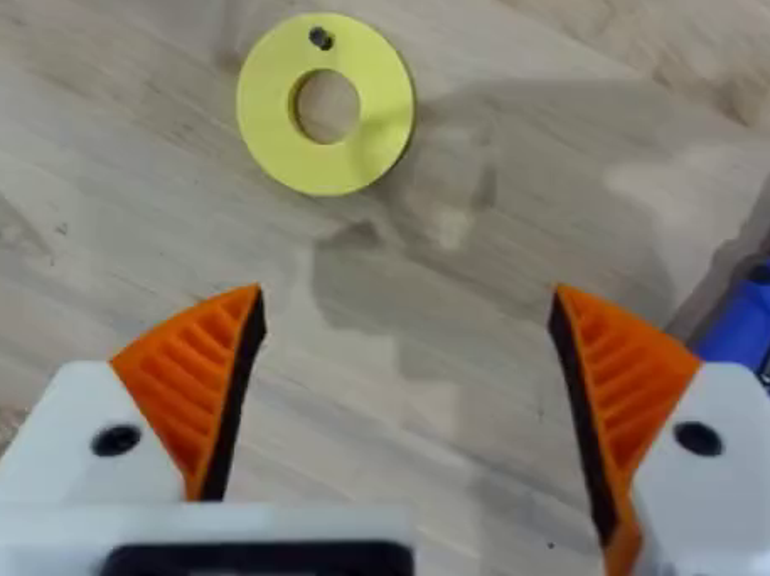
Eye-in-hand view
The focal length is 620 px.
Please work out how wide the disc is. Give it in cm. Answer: Just about 8.8 centimetres.
